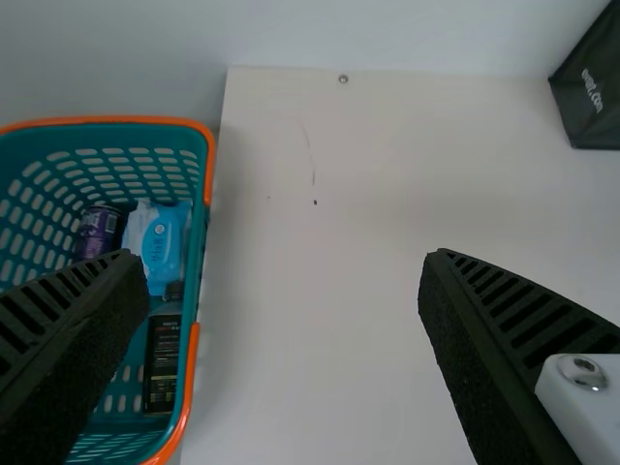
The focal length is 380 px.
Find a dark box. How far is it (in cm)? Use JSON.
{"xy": [162, 363], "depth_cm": 45.0}
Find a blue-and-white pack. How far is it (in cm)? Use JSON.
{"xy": [162, 247], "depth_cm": 49.0}
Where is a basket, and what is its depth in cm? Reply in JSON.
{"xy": [201, 232], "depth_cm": 38.2}
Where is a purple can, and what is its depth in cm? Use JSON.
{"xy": [98, 231], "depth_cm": 52.5}
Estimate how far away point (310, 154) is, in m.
0.487
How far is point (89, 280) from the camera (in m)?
0.098
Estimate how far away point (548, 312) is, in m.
0.080
